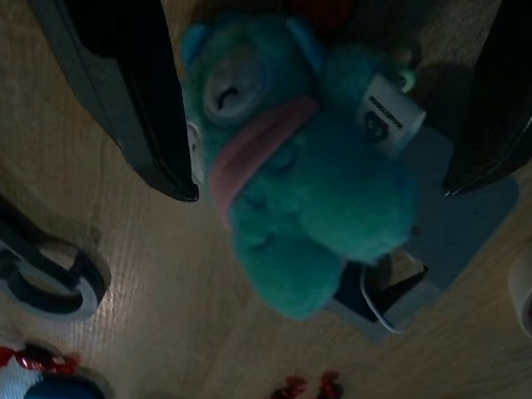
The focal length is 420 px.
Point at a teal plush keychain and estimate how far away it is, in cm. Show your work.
Location: (299, 128)
Opposite edges: (293, 19), (327, 300)
Span in pixels = sqrt((327 - 293)^2 + (300 - 19)^2) = 283 px
Real span ≈ 8.3 cm
Depth = focal length * real span / span in pixels = 420 * 8.3 / 283 = 12.3 cm
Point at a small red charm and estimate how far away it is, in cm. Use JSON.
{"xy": [34, 358], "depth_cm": 32.2}
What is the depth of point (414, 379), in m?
0.298
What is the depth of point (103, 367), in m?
0.336
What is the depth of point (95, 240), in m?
0.231
